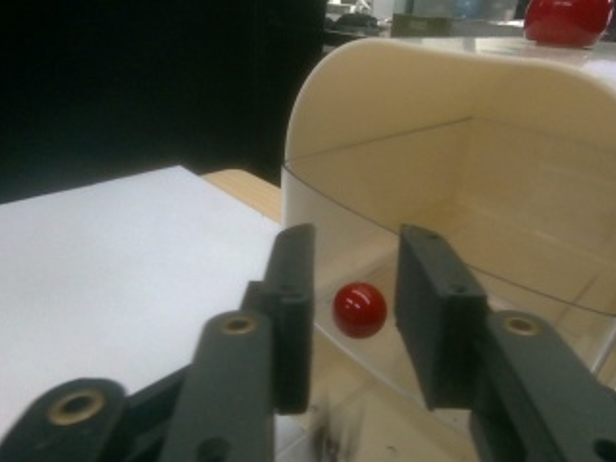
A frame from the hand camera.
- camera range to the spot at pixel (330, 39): 119.9 cm
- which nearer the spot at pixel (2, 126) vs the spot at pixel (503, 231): The spot at pixel (503, 231)
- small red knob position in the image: (359, 310)
